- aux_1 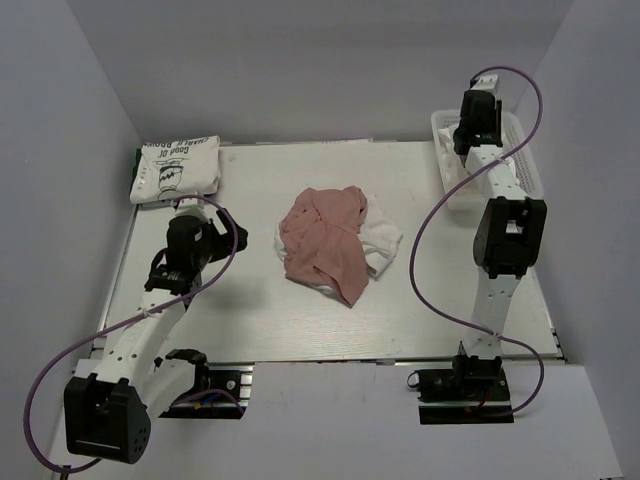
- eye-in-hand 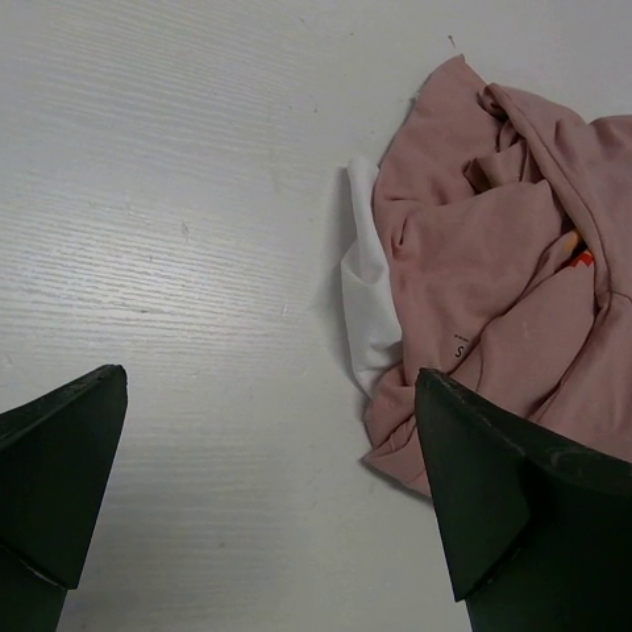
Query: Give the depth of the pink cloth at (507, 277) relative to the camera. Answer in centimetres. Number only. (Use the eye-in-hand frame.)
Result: 30.0
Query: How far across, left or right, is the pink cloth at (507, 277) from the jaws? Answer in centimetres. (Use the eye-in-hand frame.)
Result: right by 13.3
